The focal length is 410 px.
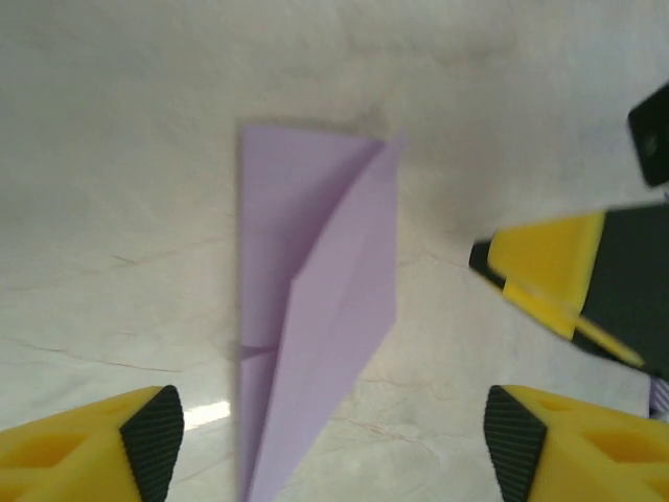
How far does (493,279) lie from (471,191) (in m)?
0.09

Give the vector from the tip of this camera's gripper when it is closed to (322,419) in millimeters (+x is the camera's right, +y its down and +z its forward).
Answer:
(-4, 55, 128)

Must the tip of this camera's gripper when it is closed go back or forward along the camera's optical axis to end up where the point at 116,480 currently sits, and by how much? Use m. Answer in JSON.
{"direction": "back", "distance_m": 0.022}

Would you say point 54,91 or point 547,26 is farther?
point 547,26

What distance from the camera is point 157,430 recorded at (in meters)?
0.09

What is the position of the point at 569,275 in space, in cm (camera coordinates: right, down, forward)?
(8.0, 0.8, 13.6)

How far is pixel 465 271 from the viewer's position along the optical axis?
280 mm

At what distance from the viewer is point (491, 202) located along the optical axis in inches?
11.44

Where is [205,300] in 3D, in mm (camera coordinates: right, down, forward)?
(-54, 21, 180)

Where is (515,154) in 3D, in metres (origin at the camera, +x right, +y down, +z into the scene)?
(0.139, -0.073, 0.303)

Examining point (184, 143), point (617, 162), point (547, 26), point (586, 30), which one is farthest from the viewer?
point (617, 162)

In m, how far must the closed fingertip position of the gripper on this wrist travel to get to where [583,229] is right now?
0.10

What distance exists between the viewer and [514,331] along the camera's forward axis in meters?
0.32

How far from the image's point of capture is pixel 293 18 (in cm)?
19.2

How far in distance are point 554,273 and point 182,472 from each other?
17.2cm

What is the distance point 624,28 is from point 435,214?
315 mm

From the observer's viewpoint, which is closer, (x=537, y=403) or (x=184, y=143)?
(x=537, y=403)

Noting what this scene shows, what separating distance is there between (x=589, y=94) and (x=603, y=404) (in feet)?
1.03

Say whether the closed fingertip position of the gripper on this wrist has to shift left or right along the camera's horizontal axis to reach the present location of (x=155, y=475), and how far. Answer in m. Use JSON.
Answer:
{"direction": "left", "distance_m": 0.038}

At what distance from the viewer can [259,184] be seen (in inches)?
7.46

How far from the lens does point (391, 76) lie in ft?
0.75

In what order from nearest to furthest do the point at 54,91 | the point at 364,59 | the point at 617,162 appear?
the point at 54,91, the point at 364,59, the point at 617,162

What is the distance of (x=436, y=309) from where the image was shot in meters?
0.27

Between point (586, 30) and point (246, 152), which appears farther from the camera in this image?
point (586, 30)

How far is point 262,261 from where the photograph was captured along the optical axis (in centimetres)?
19.4

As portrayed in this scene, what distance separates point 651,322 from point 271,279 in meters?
0.15

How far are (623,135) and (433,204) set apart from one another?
0.28m
